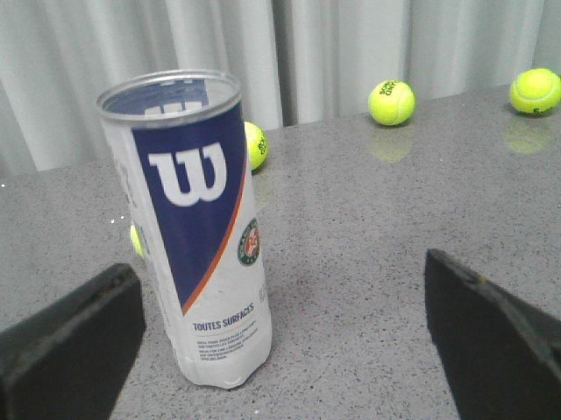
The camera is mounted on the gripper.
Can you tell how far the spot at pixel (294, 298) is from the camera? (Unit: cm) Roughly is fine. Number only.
37
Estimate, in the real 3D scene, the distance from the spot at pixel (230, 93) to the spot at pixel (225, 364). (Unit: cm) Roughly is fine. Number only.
18
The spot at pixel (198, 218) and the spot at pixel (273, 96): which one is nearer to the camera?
spot at pixel (198, 218)
